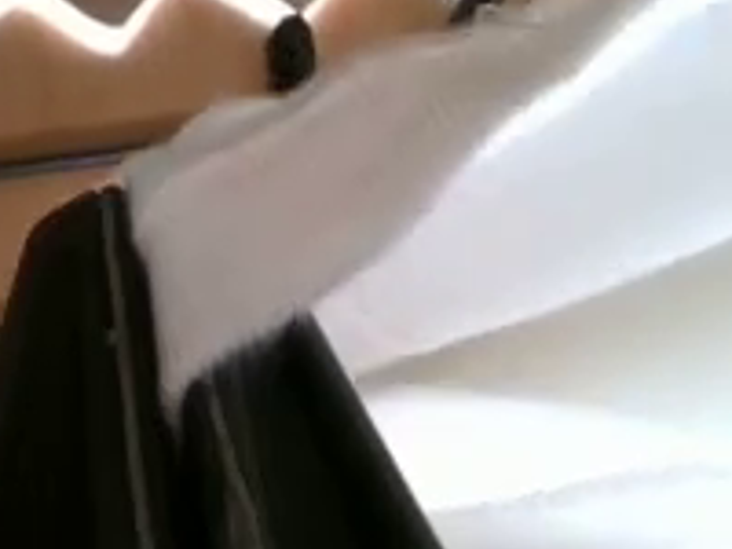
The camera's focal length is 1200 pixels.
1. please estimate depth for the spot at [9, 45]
1.177m
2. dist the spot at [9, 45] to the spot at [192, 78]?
0.192m
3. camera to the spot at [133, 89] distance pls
1.191m
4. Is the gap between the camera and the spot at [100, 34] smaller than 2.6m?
yes
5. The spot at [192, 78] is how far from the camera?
1.209m
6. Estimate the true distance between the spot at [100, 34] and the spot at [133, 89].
0.071m
